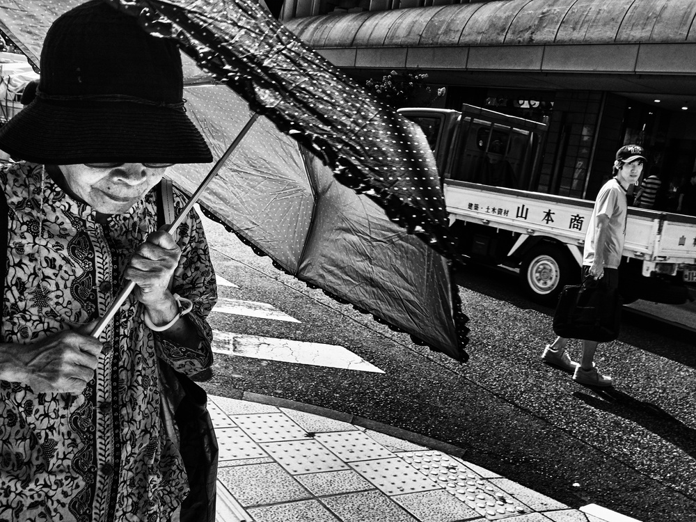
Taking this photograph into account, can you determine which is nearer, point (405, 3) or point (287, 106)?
point (287, 106)

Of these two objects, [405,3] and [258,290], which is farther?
[405,3]

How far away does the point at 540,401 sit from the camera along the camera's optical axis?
223 inches

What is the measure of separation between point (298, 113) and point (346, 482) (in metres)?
2.88

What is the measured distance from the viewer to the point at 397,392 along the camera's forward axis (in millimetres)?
5414

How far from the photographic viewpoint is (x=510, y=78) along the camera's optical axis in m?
17.8

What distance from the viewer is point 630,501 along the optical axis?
163 inches

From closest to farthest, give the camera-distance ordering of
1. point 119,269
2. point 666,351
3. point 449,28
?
point 119,269, point 666,351, point 449,28

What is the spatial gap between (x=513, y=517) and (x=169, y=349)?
256 centimetres

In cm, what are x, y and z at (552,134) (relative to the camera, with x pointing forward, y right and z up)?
(1789, 525, 324)

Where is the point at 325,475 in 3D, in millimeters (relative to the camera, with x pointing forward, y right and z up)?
(3670, -119, -1125)

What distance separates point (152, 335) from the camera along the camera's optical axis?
1.60 m

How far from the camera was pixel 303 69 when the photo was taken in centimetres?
122

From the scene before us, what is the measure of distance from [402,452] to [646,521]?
1.42 m

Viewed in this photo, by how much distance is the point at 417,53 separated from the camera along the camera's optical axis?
19.4 metres

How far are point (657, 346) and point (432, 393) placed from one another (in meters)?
3.66

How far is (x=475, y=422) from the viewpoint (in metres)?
5.08

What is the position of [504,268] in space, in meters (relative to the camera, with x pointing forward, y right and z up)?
(11.36, 2.54, -0.12)

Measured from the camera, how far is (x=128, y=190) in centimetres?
141

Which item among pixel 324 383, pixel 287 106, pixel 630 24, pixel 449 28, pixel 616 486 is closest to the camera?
pixel 287 106

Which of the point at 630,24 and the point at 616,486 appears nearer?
the point at 616,486

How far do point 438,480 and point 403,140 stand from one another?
116 inches

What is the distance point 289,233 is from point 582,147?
16407 mm
